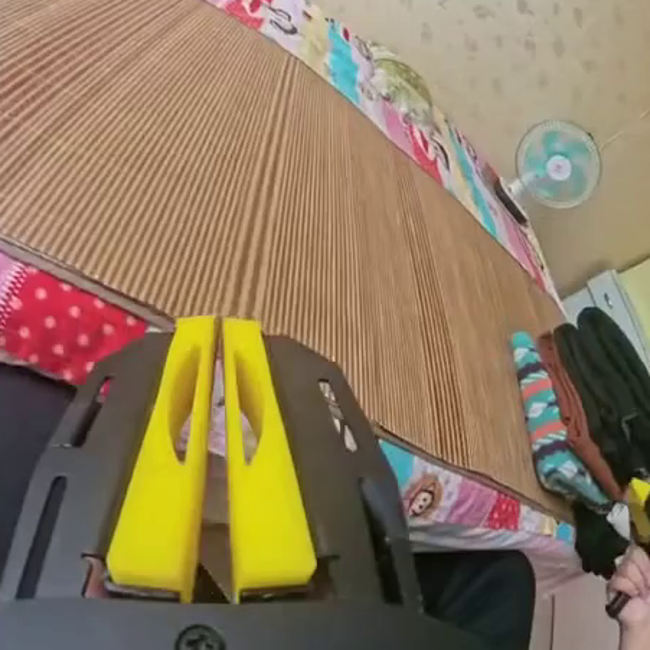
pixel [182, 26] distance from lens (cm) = 64.6
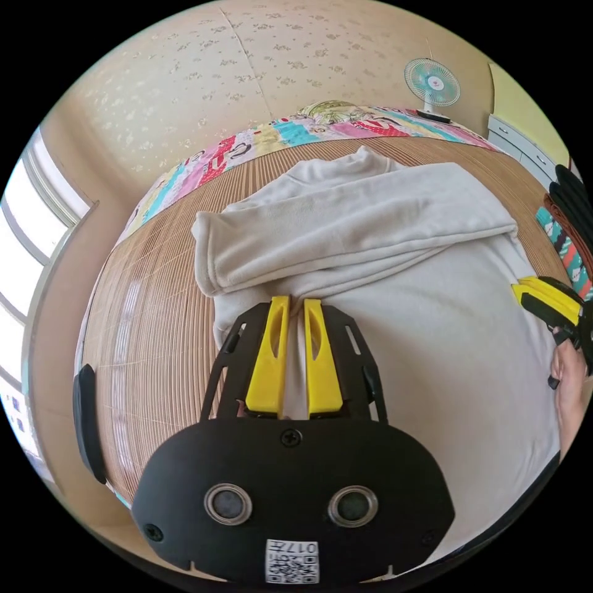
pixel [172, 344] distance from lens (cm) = 21.7
